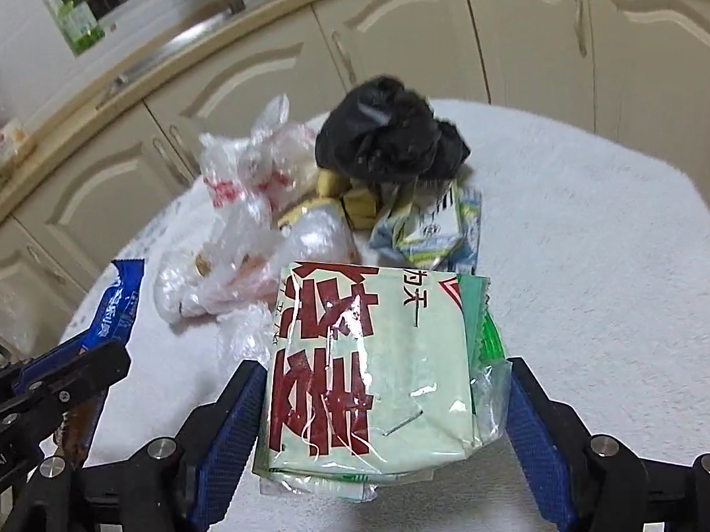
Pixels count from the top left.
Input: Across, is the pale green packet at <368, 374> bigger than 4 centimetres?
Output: Yes
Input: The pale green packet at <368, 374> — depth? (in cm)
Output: About 10.1 centimetres
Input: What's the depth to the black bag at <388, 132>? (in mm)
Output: About 195 millimetres
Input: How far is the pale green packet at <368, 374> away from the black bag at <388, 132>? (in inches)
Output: About 5.2 inches
